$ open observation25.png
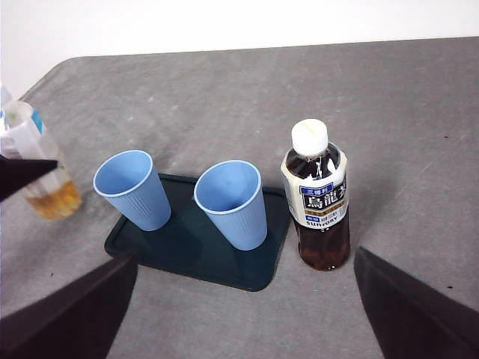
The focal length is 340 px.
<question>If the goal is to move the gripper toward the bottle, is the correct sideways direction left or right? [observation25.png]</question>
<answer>right</answer>
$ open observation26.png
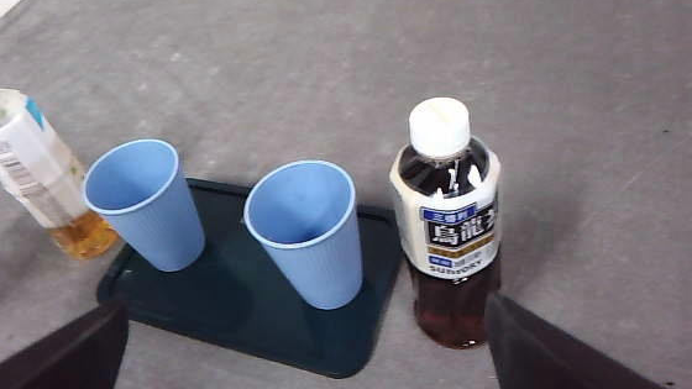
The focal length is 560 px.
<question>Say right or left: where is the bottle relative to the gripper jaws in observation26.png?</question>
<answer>left</answer>
